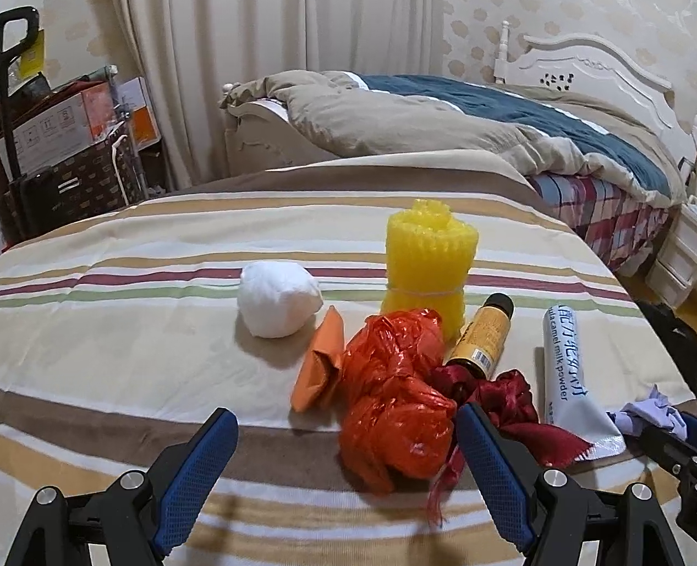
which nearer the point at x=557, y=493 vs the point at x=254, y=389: The point at x=557, y=493.
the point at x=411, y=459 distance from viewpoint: 11 cm.
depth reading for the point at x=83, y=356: 17 cm.
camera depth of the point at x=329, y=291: 22 cm.
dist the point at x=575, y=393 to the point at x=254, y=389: 16 cm.
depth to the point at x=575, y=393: 13 cm.
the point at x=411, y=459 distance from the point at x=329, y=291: 13 cm.
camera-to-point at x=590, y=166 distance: 55 cm.
